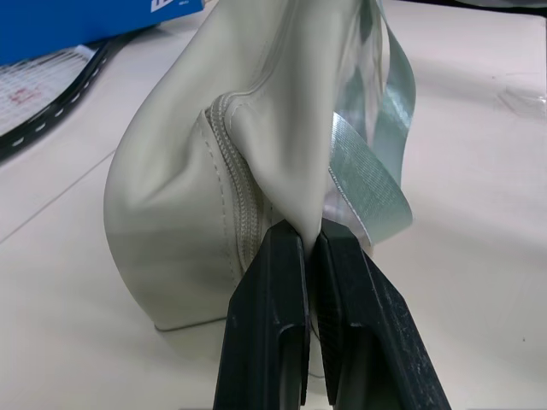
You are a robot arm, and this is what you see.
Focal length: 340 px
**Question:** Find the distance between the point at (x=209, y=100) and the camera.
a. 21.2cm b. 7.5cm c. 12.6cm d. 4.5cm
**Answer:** c. 12.6cm

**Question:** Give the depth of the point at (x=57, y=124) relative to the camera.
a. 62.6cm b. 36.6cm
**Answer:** b. 36.6cm

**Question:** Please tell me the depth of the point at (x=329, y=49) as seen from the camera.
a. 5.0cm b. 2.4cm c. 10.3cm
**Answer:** c. 10.3cm

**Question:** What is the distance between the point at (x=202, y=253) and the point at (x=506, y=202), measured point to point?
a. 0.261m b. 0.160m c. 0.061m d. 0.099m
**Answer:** a. 0.261m

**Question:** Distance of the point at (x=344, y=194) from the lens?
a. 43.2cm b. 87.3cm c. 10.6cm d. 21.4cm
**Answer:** c. 10.6cm

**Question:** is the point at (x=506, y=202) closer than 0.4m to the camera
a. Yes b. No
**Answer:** a. Yes

